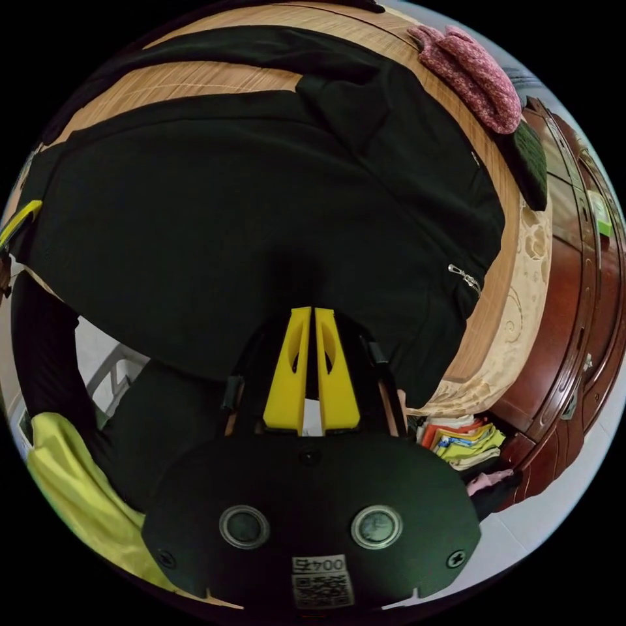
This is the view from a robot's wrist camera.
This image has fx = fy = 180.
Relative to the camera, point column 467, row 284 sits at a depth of 27.1 cm.
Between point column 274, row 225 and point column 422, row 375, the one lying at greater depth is point column 422, row 375.
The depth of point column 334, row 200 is 18.8 cm.
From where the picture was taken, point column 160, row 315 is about 17.5 cm away.
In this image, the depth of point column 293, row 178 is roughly 17.0 cm.
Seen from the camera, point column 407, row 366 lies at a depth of 29.1 cm.
